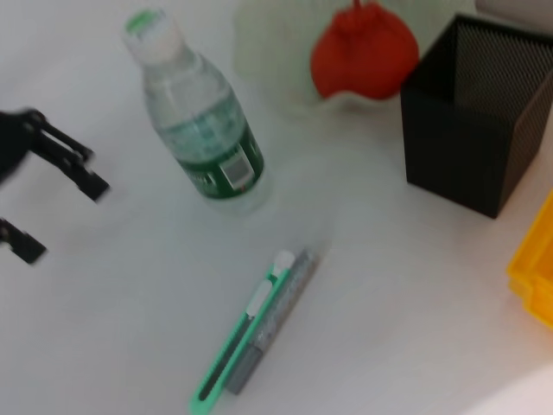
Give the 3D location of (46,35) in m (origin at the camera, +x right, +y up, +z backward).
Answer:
(-0.285, 0.208, -0.637)

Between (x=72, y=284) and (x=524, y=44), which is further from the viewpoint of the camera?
(x=72, y=284)

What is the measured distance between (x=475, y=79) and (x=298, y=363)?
0.766ft

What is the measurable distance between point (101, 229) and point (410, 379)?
0.928 feet

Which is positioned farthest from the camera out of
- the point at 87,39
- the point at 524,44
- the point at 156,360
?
the point at 87,39

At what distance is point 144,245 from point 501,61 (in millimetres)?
302

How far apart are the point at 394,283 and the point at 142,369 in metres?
0.191

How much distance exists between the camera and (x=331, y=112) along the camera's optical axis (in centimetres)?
46.4

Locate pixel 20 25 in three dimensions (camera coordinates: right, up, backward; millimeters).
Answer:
(-330, 231, -665)

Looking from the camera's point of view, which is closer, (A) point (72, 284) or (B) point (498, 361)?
(B) point (498, 361)

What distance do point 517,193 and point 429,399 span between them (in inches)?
6.35

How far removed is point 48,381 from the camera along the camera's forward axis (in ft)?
1.290

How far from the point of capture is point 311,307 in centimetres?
37.3

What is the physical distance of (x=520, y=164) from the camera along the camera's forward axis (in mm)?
351

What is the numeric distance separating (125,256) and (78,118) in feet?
0.613

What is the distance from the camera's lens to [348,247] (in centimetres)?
39.1

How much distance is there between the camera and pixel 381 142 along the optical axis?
0.434 m

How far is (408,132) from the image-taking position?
34.9 centimetres

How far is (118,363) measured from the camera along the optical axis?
38.7 cm

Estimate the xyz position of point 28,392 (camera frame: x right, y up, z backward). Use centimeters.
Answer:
(-18.9, -13.7, -39.2)

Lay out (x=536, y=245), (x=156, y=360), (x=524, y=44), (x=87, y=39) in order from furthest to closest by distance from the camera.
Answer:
1. (x=87, y=39)
2. (x=156, y=360)
3. (x=524, y=44)
4. (x=536, y=245)

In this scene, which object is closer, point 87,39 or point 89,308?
point 89,308

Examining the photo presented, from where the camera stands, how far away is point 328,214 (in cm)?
41.0
